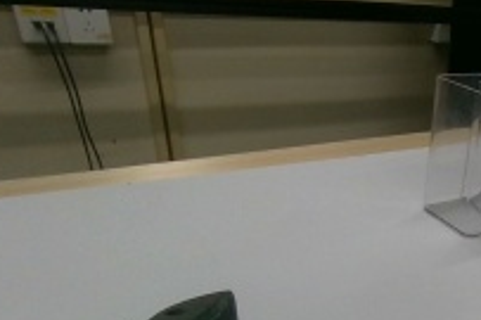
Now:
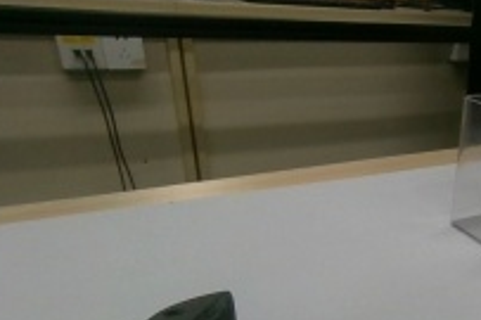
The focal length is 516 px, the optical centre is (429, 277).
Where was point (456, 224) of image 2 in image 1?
[429, 209]
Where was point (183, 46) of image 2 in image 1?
[152, 20]
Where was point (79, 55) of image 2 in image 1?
[39, 27]
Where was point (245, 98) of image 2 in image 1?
[218, 77]
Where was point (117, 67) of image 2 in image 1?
[81, 41]
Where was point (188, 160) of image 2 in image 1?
[159, 140]
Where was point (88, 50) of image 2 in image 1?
[49, 23]
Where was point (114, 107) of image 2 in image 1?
[79, 84]
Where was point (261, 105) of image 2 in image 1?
[236, 84]
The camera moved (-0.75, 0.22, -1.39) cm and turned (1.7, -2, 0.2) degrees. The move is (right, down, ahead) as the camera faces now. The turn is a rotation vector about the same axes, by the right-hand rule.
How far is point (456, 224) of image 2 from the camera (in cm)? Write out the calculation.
Match in image 1: (429, 209)
Lens distortion: small
Without the rotation = (429, 209) rotated by (-1.7, 2, -0.2) degrees = (447, 224)
Shift in x = 447 - 456 = -9 px, too small to triangulate
Estimated depth: about 40.9 cm
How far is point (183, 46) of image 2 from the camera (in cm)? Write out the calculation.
Match in image 1: (152, 20)
Lens distortion: small
Without the rotation = (152, 20) rotated by (-1.7, 2, -0.2) degrees = (178, 44)
Shift in x = 178 - 183 = -5 px, too small to triangulate
Estimated depth: about 129.1 cm
